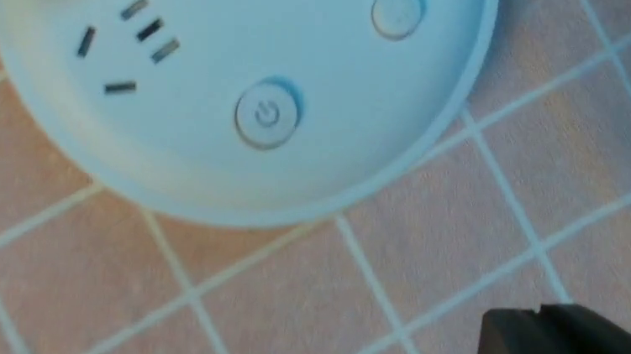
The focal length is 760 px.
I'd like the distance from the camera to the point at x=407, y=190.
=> approximately 21.8 cm
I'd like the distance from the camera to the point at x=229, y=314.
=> approximately 20.8 cm
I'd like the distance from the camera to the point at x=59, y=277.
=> approximately 20.0 cm
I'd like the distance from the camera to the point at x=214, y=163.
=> approximately 18.2 cm
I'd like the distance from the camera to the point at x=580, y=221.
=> approximately 22.8 cm
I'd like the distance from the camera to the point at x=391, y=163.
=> approximately 19.0 cm
